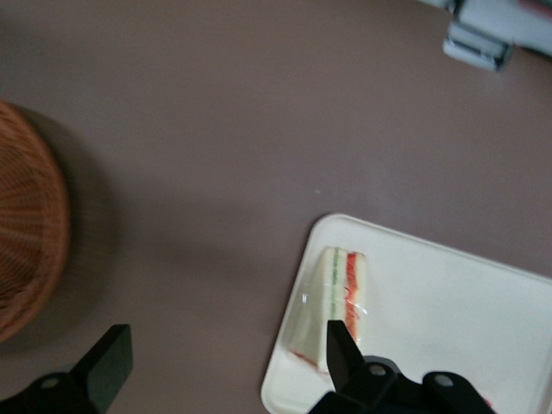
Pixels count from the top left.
i need the depth for the tray @ (449,302)
No need to be exact. Spell it out.
Answer: forty-two centimetres
i need the depth for the basket @ (27,224)
No need to be exact. Spell it out.
Answer: thirty-seven centimetres
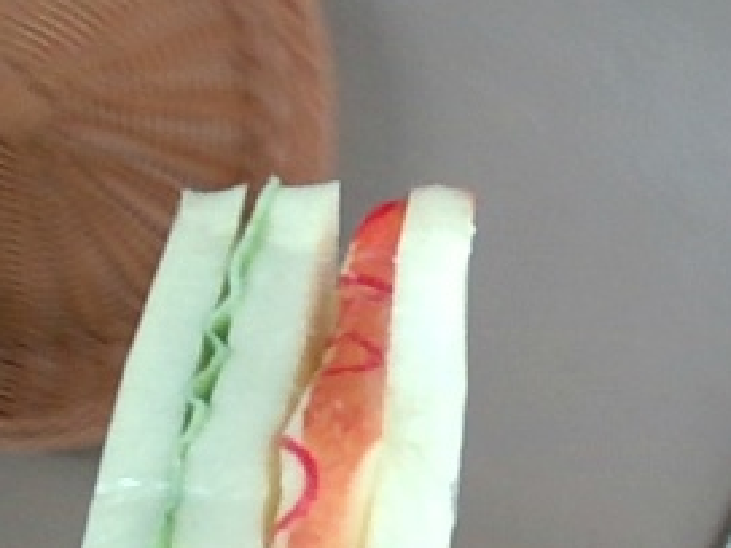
i need the depth for pixel (321,315)
No need to be exact. Spell it out.
Answer: sixteen centimetres
i need the depth for pixel (224,111)
No need to be exact. Spell it out.
Answer: forty-eight centimetres
